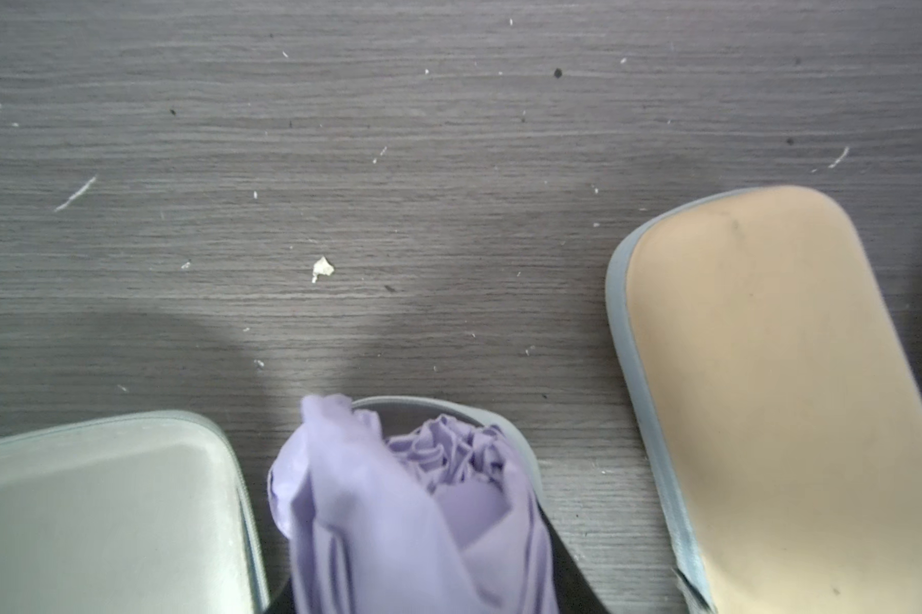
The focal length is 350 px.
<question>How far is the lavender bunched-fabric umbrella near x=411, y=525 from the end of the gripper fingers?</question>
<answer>Looks like 3.0 cm.</answer>
